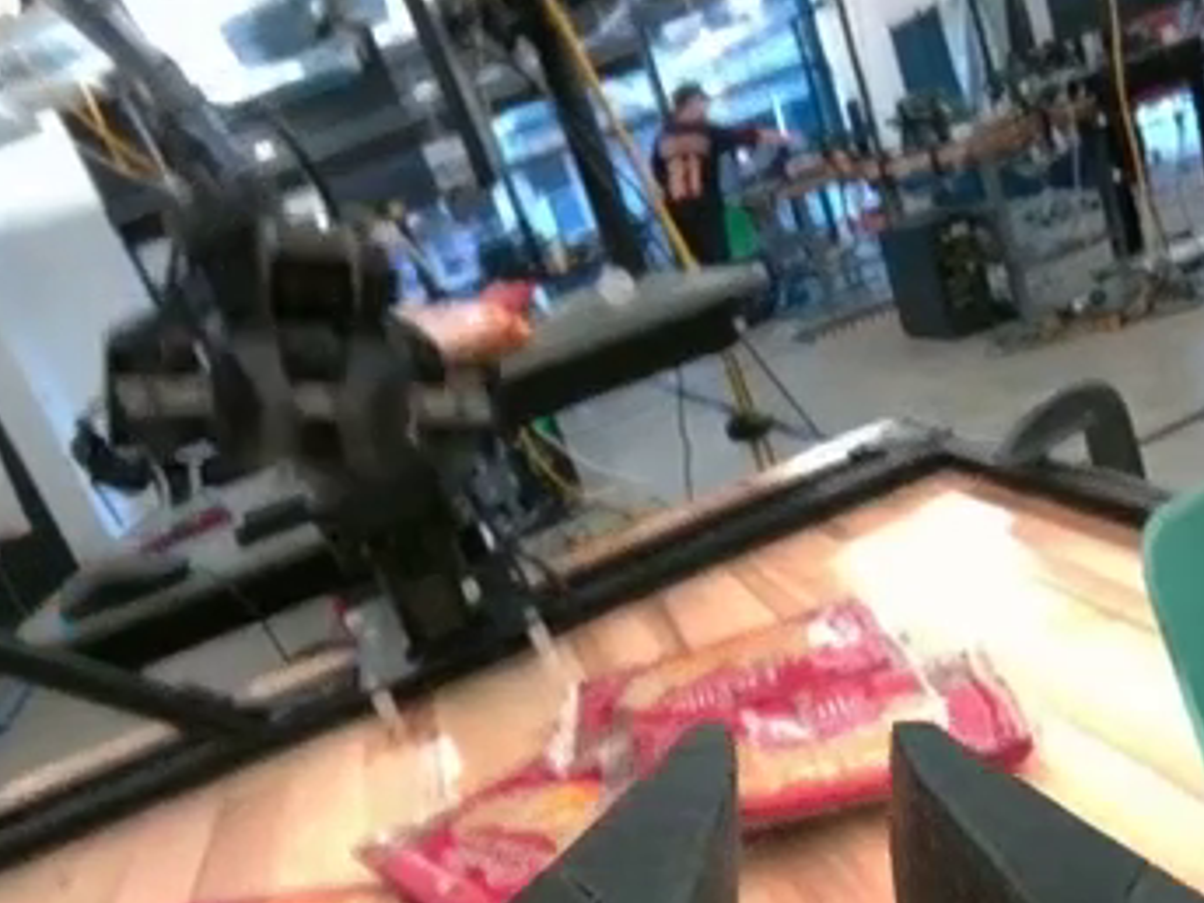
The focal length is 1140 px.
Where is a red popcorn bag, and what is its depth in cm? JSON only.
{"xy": [463, 859], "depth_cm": 48.1}
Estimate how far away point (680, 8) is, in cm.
500.4
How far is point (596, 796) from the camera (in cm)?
50.8
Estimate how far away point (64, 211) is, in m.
4.87
